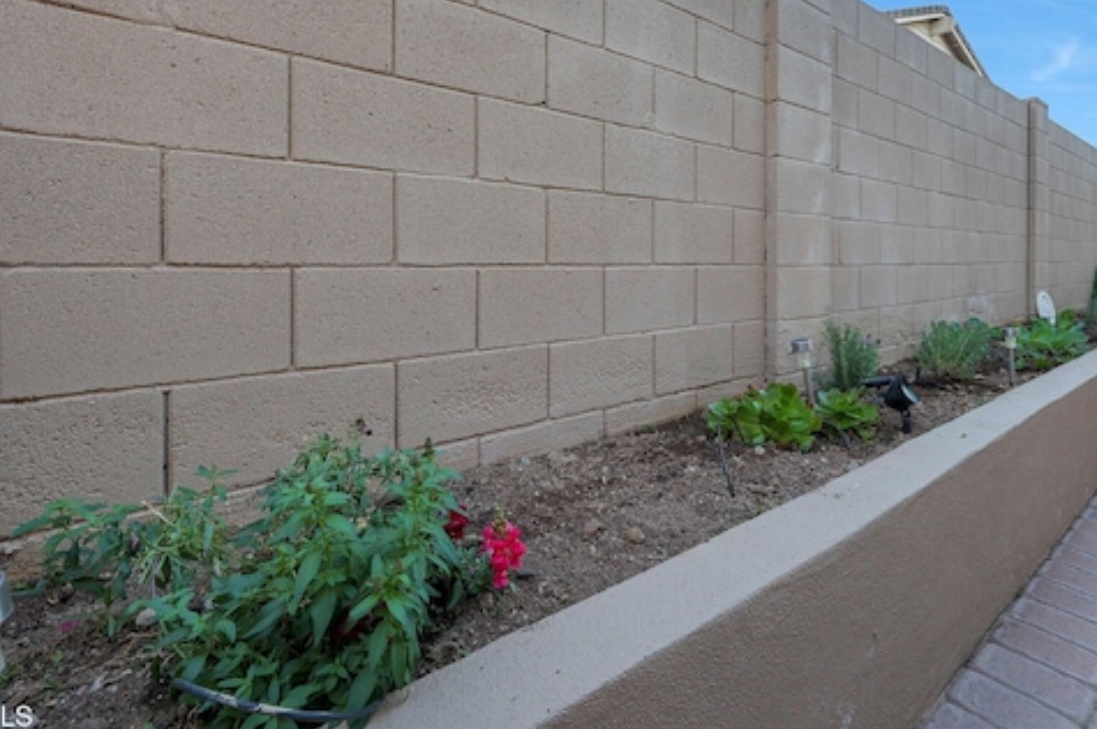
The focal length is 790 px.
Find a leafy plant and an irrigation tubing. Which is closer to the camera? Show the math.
Leafy plant: pixel (135, 543), depth: about 102.1 cm
Irrigation tubing: pixel (275, 709), depth: about 90.9 cm
Comparison: 90.9 < 102.1
Closer: irrigation tubing
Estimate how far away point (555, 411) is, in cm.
144.9
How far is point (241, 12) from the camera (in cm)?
118.7
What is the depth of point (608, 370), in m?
1.509
